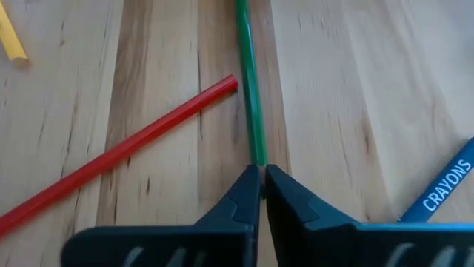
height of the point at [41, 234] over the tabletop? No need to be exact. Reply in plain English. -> Its height is 0 millimeters.
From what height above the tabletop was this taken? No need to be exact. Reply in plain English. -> The camera is at 112 millimeters.
